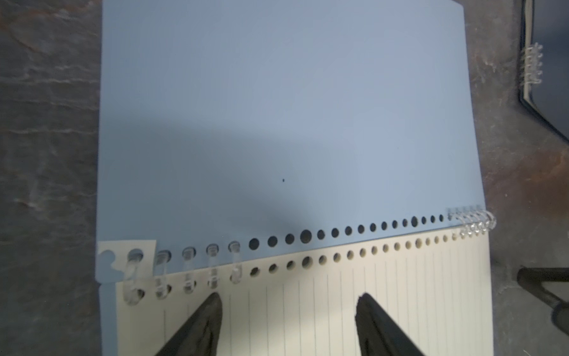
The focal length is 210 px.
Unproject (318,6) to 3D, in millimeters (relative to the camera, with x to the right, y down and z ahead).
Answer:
(21, -99, 131)

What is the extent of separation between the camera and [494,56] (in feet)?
0.681

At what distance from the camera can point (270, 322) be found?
0.352 feet

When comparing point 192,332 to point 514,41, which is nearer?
point 192,332

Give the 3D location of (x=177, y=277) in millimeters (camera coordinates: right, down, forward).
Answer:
(-47, 41, 95)

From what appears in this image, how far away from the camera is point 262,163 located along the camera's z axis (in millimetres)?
112

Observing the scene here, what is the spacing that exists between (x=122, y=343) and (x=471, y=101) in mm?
283

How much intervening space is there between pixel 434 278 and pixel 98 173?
0.207 m

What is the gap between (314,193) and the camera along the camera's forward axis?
0.121 metres

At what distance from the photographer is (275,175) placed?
0.374 feet

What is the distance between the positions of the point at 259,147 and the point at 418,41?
15.4 centimetres

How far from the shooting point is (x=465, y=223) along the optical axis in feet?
0.560

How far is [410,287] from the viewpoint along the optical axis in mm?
143

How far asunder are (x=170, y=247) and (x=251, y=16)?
0.379ft

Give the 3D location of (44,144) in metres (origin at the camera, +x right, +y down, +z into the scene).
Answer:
(-0.090, -0.012, 0.082)

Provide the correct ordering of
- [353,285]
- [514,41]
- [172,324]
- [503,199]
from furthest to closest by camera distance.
[514,41], [503,199], [353,285], [172,324]

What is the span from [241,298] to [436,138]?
0.573 ft

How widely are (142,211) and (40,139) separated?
42 millimetres

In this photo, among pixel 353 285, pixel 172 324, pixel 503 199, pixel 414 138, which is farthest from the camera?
pixel 503 199

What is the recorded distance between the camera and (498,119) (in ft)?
0.667

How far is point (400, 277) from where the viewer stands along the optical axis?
0.459ft

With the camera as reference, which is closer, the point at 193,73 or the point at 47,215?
the point at 47,215

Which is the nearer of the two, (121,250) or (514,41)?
(121,250)
